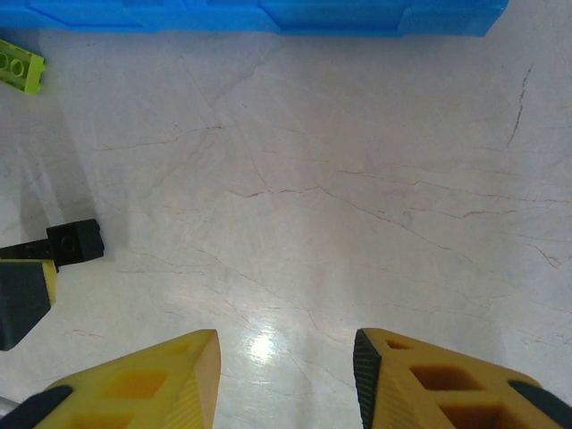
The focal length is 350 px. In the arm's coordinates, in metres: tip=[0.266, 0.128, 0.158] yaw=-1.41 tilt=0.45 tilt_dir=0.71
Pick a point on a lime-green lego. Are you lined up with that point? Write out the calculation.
Lime-green lego: at (22, 67)
Where the gripper would land: (339, 250)
Gap right in the image: about -0.245 m
Gap up in the image: about 0.139 m
Image right, in the arm's axes = (cos(yaw), sin(yaw)) = (cos(-1.41), sin(-1.41)) = (0.160, -0.987)
Image up, in the arm's axes = (-sin(yaw), cos(yaw)) = (0.987, 0.160)
Move = gap right * image right + gap up * image up = -0.245 * (0.160, -0.987) + 0.139 * (0.987, 0.160) = (0.098, 0.264) m
New position = tip + move = (0.266, 0.128) + (0.098, 0.264) = (0.364, 0.392) m
Distance to move = sqrt(0.098^2 + 0.264^2) = 0.282 m
Lined up (within 0.02 m)? 0.282 >= 0.02, so no
